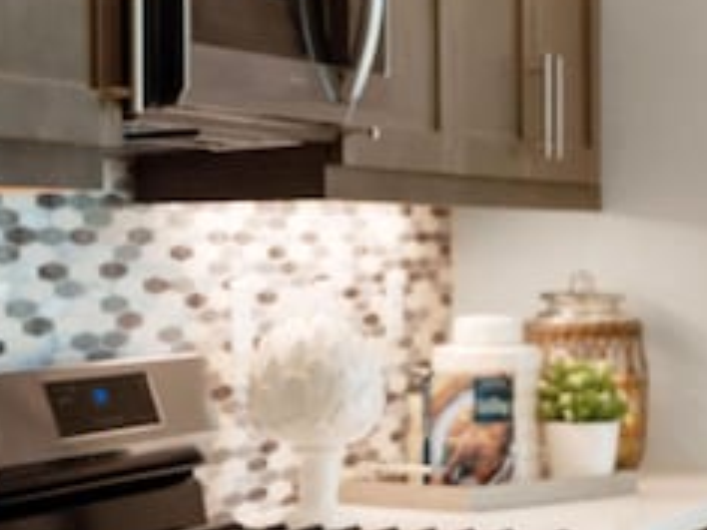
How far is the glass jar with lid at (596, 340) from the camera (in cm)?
394.1
